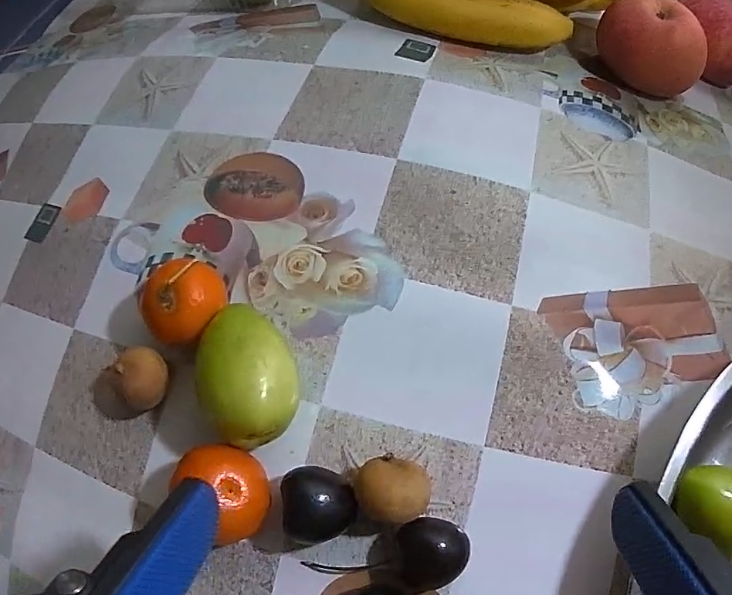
- Compare the large green fruit located at (245, 375) with the spot at (37, 341): which one is closer to the camera?
- the large green fruit located at (245, 375)
- Give me the difference in range between the spot at (99, 77) and the spot at (706, 380), the first being farther. Roughly is fine.
- 10 centimetres
- I want to know how far the spot at (634, 426) is from the large green fruit located at (245, 375). Roughly is fine.
- 16 centimetres
